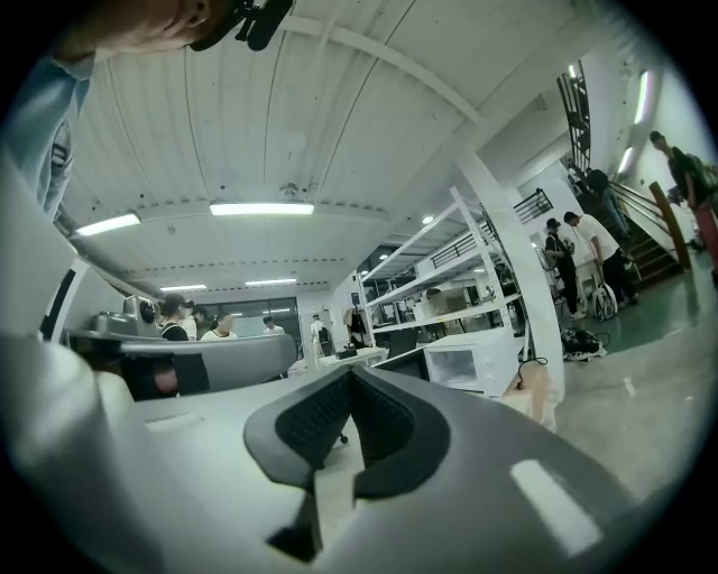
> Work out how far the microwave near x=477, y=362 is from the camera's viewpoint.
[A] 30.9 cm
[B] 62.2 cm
[B]
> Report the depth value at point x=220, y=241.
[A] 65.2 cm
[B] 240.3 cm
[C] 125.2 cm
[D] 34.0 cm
[B]
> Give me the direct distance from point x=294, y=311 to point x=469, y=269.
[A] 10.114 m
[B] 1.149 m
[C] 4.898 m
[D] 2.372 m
[C]
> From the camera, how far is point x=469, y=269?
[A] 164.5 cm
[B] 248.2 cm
[A]
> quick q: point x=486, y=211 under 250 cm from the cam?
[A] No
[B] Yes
[B]
